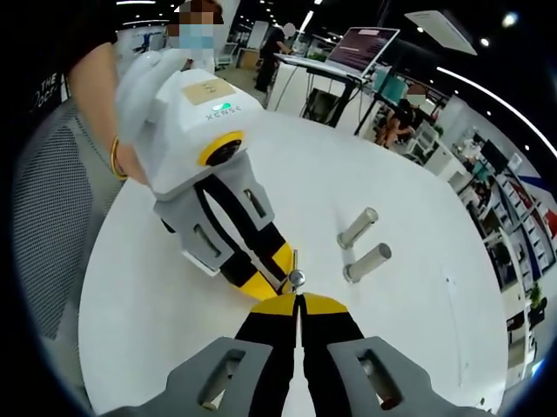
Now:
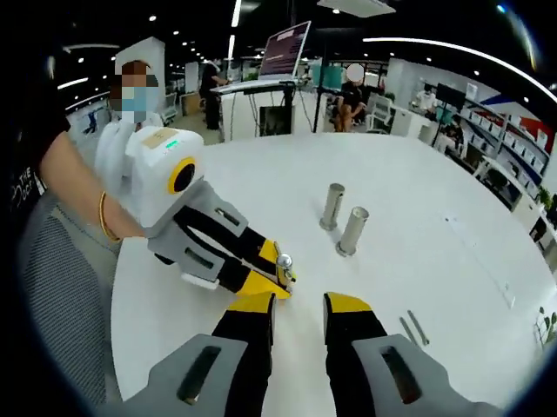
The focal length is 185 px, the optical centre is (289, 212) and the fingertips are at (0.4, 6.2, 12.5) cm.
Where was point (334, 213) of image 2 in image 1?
[357, 235]
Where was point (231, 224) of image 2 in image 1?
[255, 213]
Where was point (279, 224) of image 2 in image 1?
[300, 221]
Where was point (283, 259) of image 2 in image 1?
[297, 275]
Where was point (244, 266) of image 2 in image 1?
[252, 264]
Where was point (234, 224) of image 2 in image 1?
[259, 214]
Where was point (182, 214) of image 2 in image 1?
[205, 182]
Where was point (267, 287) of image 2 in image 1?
[269, 294]
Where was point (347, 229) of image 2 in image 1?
[364, 259]
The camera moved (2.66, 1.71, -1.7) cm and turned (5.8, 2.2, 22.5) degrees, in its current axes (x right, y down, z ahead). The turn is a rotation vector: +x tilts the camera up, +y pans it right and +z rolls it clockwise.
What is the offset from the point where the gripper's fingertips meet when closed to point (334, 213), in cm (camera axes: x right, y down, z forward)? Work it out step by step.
Same point in image 1: (357, 235)
Lens distortion: too large to triangulate
Depth ≈ 23.5 cm
Right of the camera = (x - centre x) · depth / focal length = (334 - 289) · 23.5 / 185 = 5.7 cm
Down from the camera = (y - centre y) · depth / focal length = (213 - 212) · 23.5 / 185 = 0.1 cm
From the fingertips = (right, down, depth) - fingertips = (5.7, 0.1, 23.5) - (0.4, 6.2, 12.5) = (5.3, -6.1, 11.0) cm
Between the fingers? no
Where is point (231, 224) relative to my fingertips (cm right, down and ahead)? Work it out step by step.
Same point in image 1: (255, 213)
Lens distortion: too large to triangulate
Depth ≈ 15.9 cm
Right of the camera ≈ -5.3 cm
Down from the camera ≈ 1.1 cm
From the fingertips = (right, down, depth) - fingertips = (-5.3, 1.1, 15.9) - (0.4, 6.2, 12.5) = (-5.7, -5.1, 3.4) cm
Between the fingers? no
